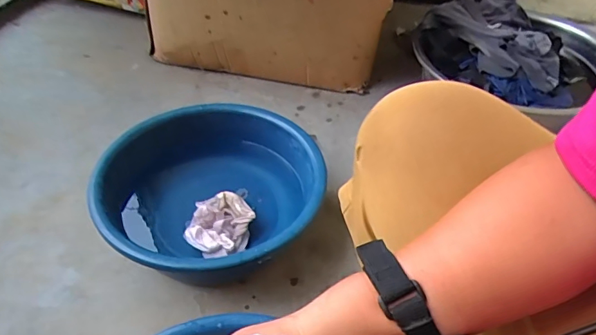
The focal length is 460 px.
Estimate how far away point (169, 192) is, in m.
0.70
